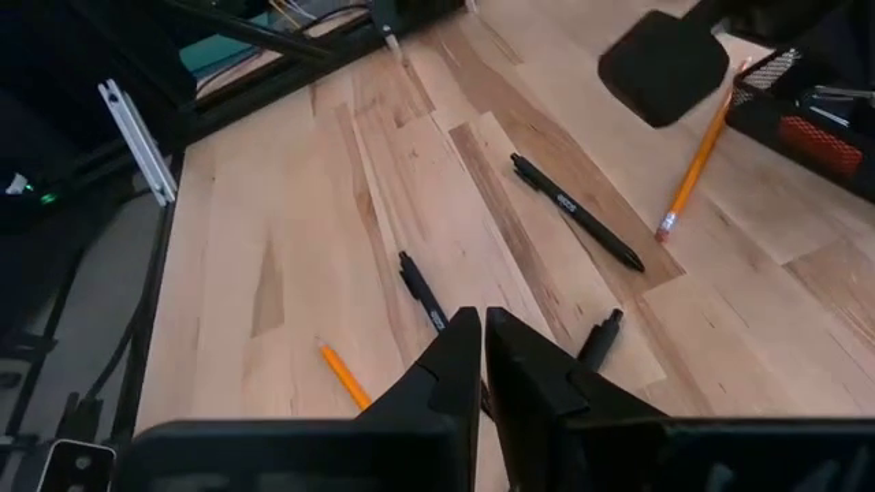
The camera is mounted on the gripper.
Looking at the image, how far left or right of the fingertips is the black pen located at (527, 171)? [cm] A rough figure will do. right 5 cm
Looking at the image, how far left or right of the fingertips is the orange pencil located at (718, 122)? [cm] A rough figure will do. right 18 cm
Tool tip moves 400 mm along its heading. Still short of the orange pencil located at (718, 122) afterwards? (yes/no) no
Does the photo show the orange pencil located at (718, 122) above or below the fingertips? above
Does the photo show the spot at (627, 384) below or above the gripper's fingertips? below
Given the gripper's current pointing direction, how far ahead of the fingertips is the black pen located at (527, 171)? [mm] about 245 mm
